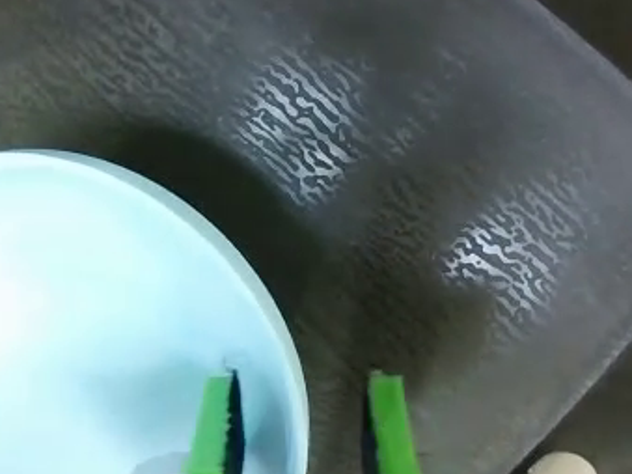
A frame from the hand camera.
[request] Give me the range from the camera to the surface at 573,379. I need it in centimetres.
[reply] The surface at 573,379 sits about 17.6 centimetres away.
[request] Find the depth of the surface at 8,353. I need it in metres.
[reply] Approximately 0.143 metres.
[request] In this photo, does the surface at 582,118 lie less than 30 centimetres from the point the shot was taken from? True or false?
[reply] true
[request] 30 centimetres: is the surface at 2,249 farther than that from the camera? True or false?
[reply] false
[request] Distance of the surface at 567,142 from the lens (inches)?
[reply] The surface at 567,142 sits about 6.4 inches away.
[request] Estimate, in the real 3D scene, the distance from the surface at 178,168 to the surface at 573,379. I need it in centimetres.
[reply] That's roughly 12.1 centimetres.
